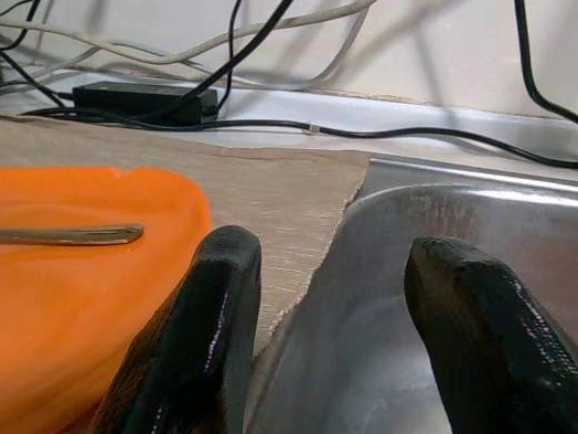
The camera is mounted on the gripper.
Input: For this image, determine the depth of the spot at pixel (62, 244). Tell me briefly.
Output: Maybe 191 millimeters.
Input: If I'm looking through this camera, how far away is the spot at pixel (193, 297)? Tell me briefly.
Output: 72 millimeters.
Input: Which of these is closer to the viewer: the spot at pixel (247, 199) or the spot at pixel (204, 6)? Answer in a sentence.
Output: The nearer one is the spot at pixel (247, 199).
